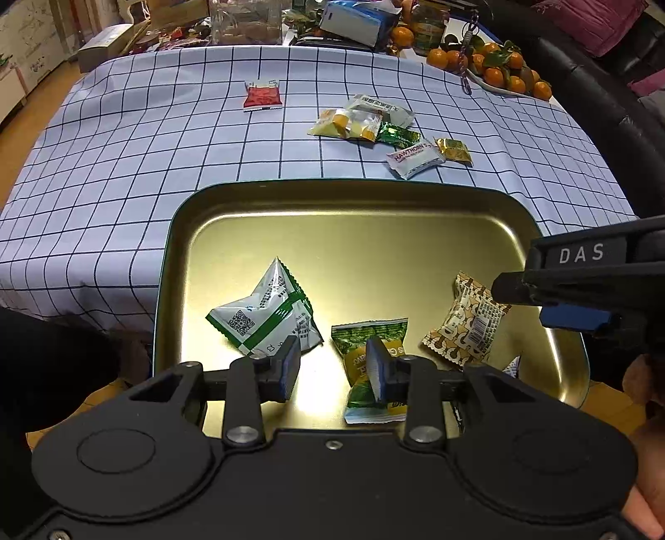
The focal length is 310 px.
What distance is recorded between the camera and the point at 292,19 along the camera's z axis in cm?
43.0

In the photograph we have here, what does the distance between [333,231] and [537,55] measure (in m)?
1.170

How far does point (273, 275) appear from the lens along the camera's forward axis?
189 mm

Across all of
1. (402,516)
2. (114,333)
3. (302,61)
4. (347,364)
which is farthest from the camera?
(302,61)

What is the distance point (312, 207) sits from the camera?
242mm

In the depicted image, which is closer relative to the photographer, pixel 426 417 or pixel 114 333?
pixel 426 417

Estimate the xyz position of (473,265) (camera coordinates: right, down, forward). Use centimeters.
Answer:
(11.5, -0.5, 24.3)

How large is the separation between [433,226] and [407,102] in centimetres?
21.9

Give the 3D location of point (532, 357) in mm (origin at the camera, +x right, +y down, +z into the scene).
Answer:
(157, 69, 205)

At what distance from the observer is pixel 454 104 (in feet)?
1.257

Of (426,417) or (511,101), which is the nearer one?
(426,417)

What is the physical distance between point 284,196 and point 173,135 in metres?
0.198

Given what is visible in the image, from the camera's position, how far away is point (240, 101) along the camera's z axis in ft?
1.121

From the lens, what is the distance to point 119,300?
8.53 inches

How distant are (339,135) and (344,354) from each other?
232 mm

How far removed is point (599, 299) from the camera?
7.9cm

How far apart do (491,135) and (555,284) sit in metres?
0.340

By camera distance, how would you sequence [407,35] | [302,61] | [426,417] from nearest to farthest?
[426,417], [302,61], [407,35]

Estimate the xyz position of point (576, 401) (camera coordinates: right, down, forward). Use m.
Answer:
(0.185, 0.101, 0.169)

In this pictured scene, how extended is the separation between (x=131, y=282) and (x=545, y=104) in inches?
26.82

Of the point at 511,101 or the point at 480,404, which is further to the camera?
the point at 511,101

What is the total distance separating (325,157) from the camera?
29.7 centimetres

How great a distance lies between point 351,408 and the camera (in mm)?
172
